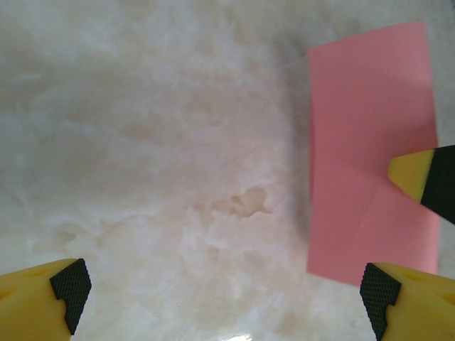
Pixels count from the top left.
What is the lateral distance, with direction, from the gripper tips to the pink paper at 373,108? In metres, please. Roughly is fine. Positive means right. 0.12
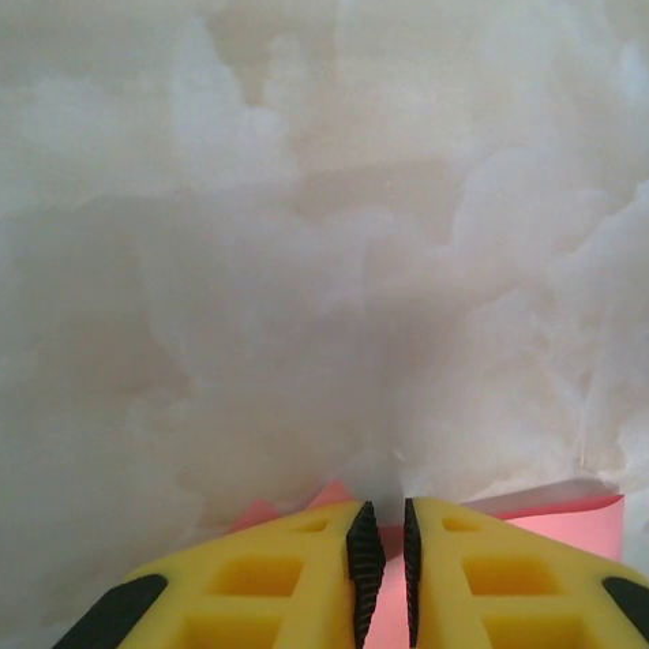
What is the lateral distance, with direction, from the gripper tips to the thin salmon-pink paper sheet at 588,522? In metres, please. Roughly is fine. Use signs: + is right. 0.04
